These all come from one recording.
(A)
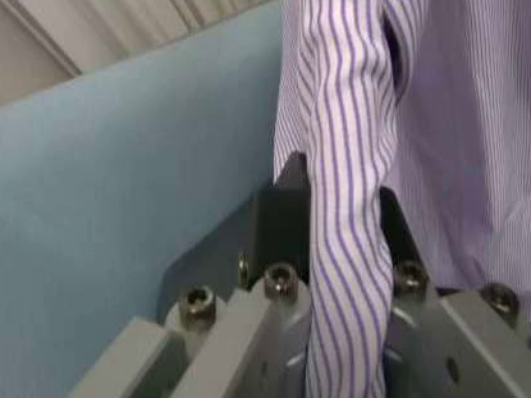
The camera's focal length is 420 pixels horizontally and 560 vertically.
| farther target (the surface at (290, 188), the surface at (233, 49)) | the surface at (233, 49) |
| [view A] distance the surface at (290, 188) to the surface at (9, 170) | 54 centimeters |
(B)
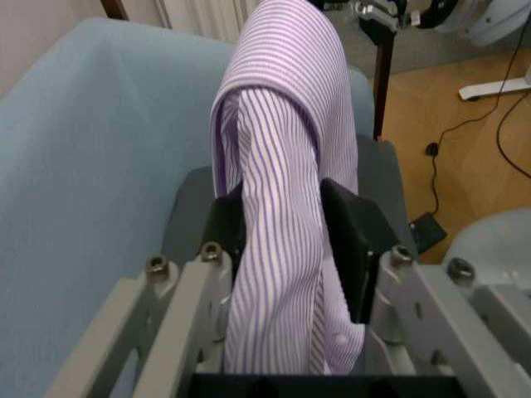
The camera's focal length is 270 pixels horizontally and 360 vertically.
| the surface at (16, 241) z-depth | 38 centimeters |
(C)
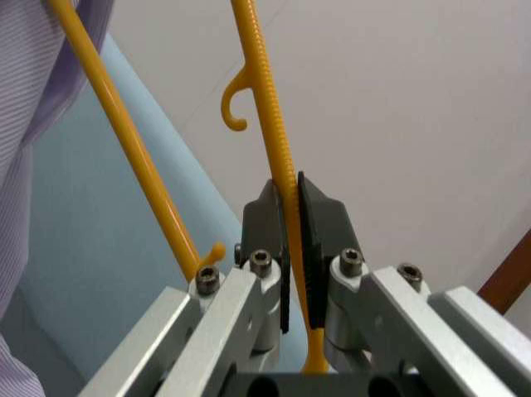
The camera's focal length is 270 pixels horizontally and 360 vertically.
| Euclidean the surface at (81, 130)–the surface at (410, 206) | 75 centimeters |
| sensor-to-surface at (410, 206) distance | 64 centimeters |
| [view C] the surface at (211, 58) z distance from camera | 66 centimeters |
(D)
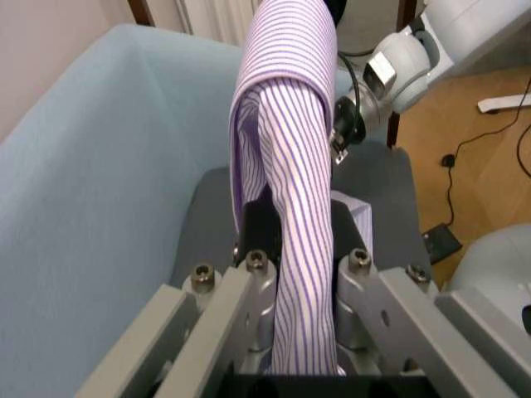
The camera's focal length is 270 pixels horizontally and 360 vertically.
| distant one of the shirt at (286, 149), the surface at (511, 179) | the surface at (511, 179) |
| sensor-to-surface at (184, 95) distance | 71 centimeters |
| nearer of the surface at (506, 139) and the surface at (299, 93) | the surface at (299, 93) |
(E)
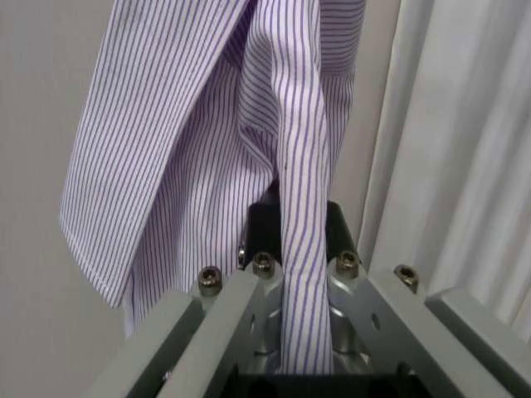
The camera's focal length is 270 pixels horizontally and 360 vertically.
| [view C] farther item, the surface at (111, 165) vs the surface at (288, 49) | the surface at (288, 49) |
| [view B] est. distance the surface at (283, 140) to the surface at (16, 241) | 44 centimeters |
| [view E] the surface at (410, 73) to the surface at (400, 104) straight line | 4 centimeters |
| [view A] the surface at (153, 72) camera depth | 57 centimeters |
